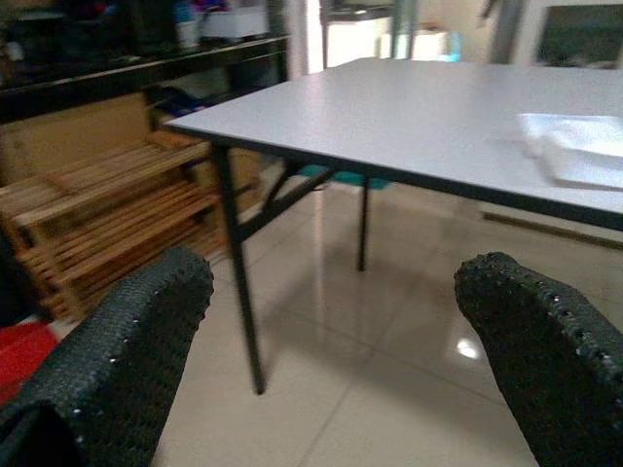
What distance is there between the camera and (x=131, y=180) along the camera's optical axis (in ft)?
3.362

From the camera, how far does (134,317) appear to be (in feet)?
0.217

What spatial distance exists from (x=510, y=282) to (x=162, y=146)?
124.7 cm

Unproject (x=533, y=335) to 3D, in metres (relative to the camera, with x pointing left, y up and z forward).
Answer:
(-0.042, -0.020, 0.074)

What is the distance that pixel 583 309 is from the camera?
0.230ft

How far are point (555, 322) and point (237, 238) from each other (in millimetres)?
717

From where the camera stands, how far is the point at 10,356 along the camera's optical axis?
1059 millimetres

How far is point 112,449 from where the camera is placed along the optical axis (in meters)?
0.061

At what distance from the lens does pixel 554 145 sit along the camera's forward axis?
0.434m

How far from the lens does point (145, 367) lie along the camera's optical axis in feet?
0.223

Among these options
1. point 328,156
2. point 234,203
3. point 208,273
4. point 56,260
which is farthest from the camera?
point 56,260

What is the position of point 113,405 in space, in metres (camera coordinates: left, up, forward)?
(0.030, -0.027, 0.060)

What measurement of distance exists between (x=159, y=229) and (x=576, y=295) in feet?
3.867

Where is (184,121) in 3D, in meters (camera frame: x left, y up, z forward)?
(0.216, 0.182, 0.658)

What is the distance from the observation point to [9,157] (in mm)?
1027

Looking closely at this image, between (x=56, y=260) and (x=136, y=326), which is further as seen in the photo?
(x=56, y=260)

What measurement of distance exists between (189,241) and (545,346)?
141.3cm

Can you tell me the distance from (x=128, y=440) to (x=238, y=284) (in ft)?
2.487

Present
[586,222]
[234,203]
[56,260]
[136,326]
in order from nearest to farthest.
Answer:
[136,326], [586,222], [234,203], [56,260]

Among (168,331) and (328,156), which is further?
(328,156)

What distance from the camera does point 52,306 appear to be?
3.770 ft

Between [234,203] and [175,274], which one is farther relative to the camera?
[234,203]
